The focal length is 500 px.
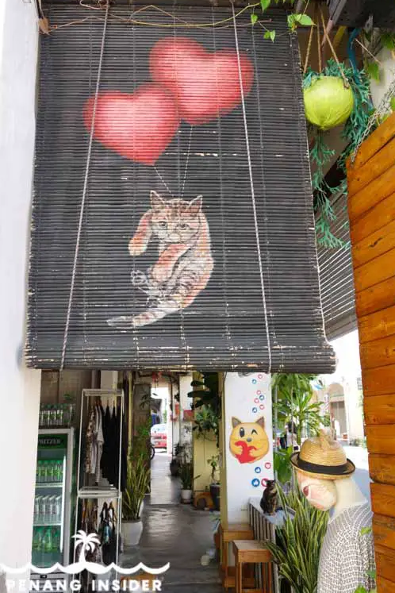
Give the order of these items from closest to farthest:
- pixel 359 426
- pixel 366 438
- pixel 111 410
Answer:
pixel 366 438 < pixel 111 410 < pixel 359 426

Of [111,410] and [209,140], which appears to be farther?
[111,410]

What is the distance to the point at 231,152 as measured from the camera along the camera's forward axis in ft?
7.62

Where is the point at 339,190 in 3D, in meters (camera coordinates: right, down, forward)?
(0.79, -0.59, 2.81)

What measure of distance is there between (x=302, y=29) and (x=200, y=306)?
1.58 meters

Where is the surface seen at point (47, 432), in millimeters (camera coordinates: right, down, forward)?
(-1458, 1322, 4891)

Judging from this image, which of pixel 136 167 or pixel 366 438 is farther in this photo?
pixel 136 167

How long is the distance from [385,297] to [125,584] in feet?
12.6

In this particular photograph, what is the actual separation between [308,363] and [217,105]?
1.27m

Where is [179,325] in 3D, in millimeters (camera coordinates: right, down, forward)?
(-74, 119, 2089)

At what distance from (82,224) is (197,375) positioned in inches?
271

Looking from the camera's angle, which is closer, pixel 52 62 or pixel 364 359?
pixel 364 359

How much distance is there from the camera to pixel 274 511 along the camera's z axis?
4.81 m

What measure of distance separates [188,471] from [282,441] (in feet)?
11.1

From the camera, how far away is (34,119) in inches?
90.9

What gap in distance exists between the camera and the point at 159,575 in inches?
210

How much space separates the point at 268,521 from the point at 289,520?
46cm

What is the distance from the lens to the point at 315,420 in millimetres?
6579

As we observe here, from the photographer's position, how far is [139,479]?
23.6ft

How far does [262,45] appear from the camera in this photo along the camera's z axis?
2456 millimetres

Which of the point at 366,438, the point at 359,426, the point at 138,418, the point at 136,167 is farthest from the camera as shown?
the point at 359,426

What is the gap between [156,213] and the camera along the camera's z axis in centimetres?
224

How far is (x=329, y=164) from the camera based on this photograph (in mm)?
3417
